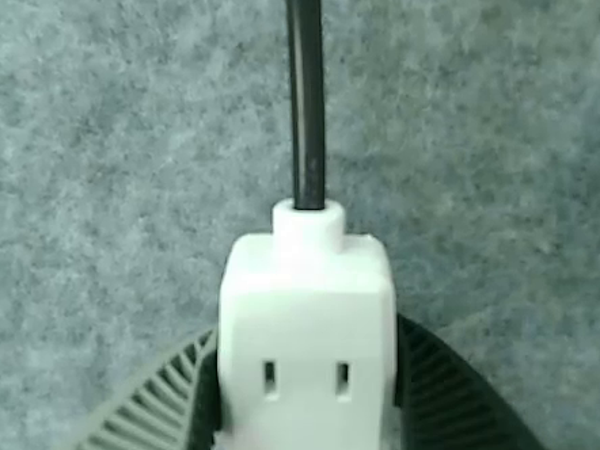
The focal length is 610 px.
Tell me if the spot at pixel [61, 54] is farther away than the white outlet socket @ [307, 395]. Answer yes or no.

yes

Which is the more faraway one, the spot at pixel [201, 397] or the grey desk @ [44, 109]?

That would be the grey desk @ [44, 109].

Give me the range from the camera to the spot at pixel [145, 378].

Approximately 10.4 cm.

What's the camera depth reading for the spot at pixel [420, 400]?

9.8 cm or so.

Please give distance of the grey desk @ [44, 109] from the white outlet socket @ [307, 395].

About 8.4 cm.

The spot at pixel [493, 229] is how far from the camera?

14.1 cm from the camera.

What's the depth of the spot at pixel [451, 171] in this frame?

It's 13.9 cm away.

